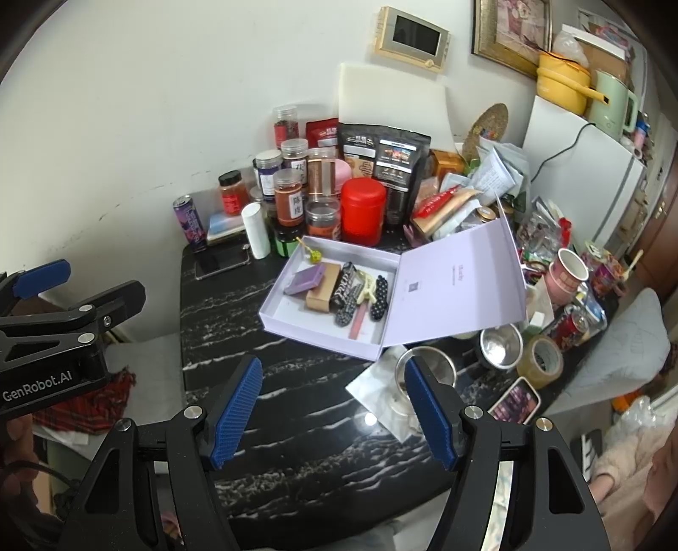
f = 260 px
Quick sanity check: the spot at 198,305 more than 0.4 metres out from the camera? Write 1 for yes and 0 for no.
1
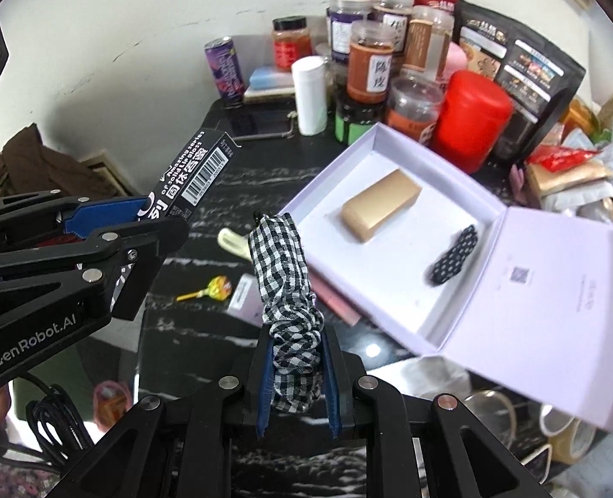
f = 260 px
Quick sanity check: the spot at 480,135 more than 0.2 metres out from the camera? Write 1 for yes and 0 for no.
1
